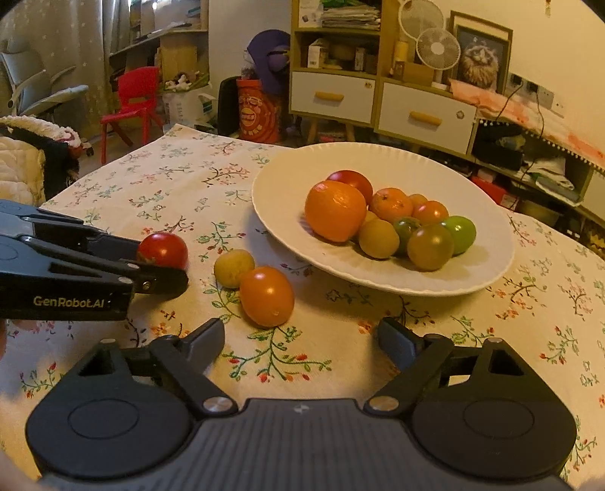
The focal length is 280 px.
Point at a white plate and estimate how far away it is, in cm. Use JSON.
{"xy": [280, 188], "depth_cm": 21.4}
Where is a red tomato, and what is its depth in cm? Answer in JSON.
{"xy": [162, 247], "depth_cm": 16.1}
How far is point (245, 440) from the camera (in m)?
0.042
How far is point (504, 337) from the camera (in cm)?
14.4
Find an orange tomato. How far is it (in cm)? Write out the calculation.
Location: (265, 290)
Edge pixels: (253, 269), (280, 324)
Span in the image = √((280 - 253)² + (324 - 269)²) = 61 px
Physical span ≈ 3.4 cm
Depth = focal length · physical span / span in the image = 280 · 3.4 / 61 = 15.6 cm
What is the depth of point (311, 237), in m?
0.178
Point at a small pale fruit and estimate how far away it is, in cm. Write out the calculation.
Location: (234, 263)
Edge pixels: (219, 283), (246, 251)
Span in the image = √((246 - 219)² + (283 - 251)²) = 42 px
Physical span ≈ 2.6 cm
Depth = focal length · physical span / span in the image = 280 · 2.6 / 42 = 17.3 cm
